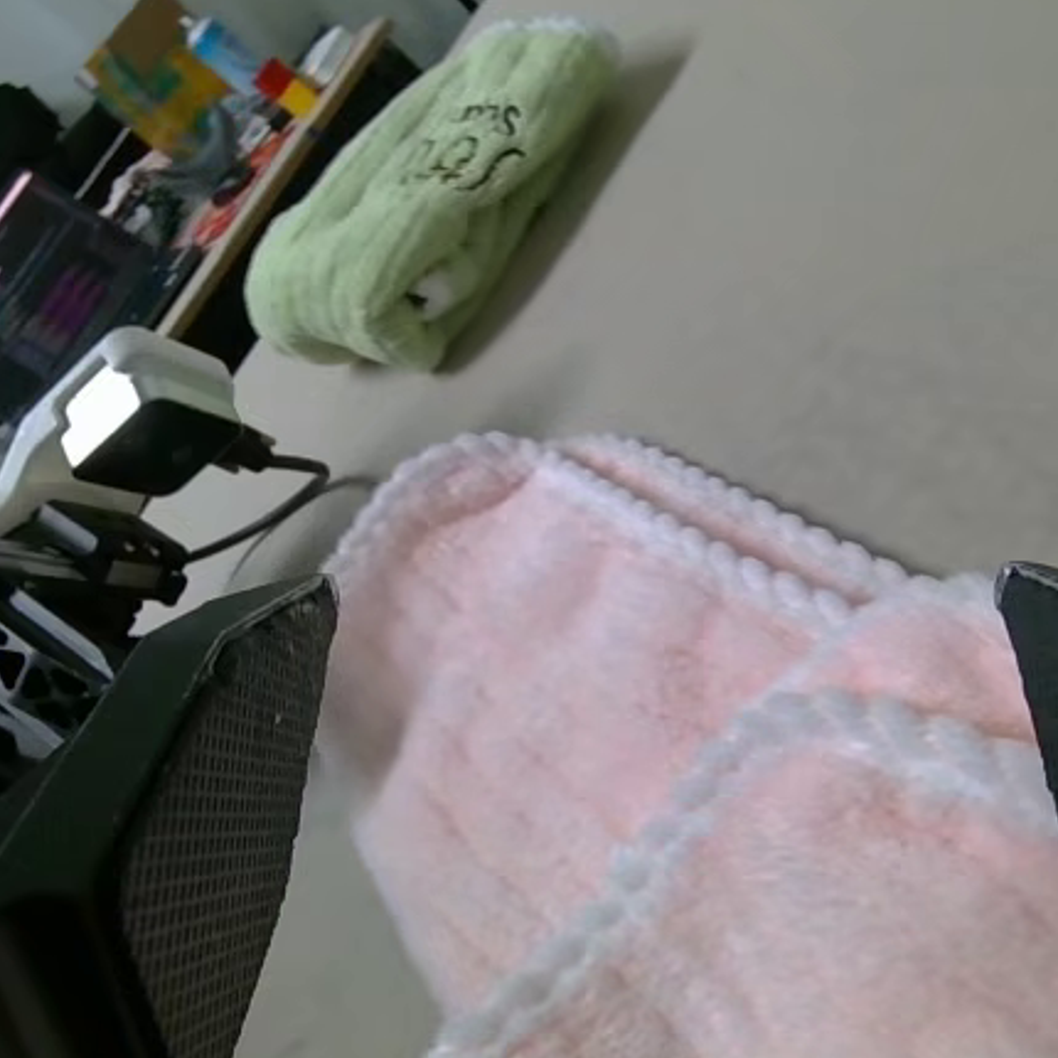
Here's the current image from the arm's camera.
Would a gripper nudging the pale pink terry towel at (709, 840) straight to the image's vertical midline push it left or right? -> Left
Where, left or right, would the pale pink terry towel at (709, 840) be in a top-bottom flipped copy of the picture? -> Right
